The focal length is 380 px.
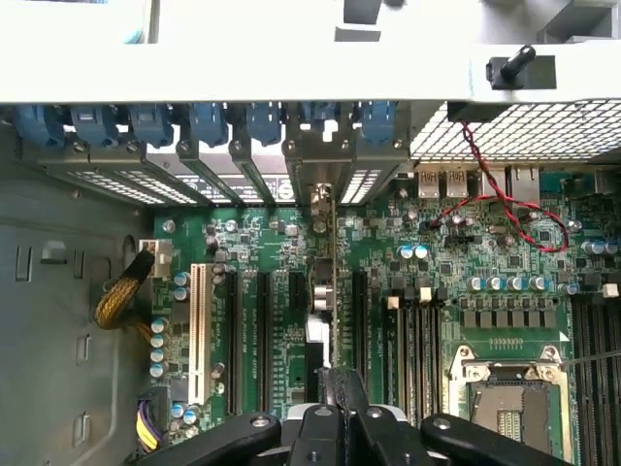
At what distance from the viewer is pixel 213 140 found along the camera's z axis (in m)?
0.140

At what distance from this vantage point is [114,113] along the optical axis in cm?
14.1

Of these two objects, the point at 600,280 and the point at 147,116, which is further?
the point at 600,280

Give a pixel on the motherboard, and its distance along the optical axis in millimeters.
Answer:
(466, 272), 251 millimeters

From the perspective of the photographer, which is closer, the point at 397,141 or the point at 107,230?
the point at 397,141

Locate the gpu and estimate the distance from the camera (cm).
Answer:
(332,291), 18.3 cm

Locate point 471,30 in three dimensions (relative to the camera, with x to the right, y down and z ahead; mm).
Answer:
(119, -153, 279)

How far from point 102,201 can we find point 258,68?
0.474ft

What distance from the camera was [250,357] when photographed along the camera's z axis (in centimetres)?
24.8

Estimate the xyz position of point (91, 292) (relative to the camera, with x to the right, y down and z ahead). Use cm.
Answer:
(-11.4, 2.9, 19.8)

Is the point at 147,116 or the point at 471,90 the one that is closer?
the point at 471,90

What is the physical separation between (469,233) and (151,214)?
21.4 centimetres

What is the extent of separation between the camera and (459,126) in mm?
168

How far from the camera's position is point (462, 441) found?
0.299ft

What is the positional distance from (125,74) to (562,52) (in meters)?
0.123

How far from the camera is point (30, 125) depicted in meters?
0.133

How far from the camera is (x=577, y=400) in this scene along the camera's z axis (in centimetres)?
24.3

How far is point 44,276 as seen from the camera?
0.162 meters

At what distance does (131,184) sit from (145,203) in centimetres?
5.3
